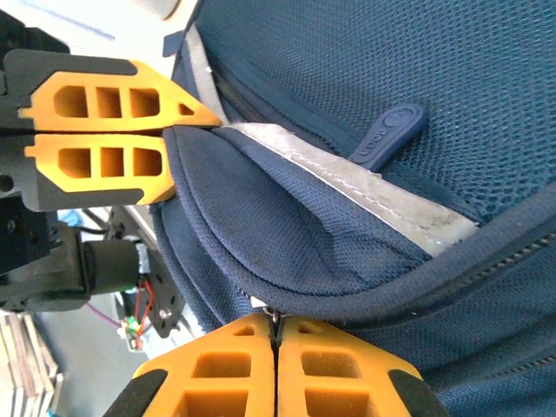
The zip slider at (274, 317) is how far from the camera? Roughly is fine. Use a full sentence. Looking through the camera, the zip slider at (274, 317) is about 87 millimetres away.
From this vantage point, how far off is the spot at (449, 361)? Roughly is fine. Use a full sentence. Seen from the camera, the spot at (449, 361) lies at a depth of 86 millimetres.
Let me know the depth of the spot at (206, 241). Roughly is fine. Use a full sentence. Along the camera's viewing axis, the spot at (206, 241) is 92 millimetres out.
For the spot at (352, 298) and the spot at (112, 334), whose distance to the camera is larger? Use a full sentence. Of the spot at (352, 298) and the spot at (112, 334), the one with the larger depth is the spot at (112, 334).
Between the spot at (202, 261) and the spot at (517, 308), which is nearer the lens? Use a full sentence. Checking the spot at (517, 308) against the spot at (202, 261), the one with less depth is the spot at (517, 308).
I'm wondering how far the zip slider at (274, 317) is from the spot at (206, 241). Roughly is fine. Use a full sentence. Taking depth into account, the spot at (206, 241) and the zip slider at (274, 317) are 27 millimetres apart.
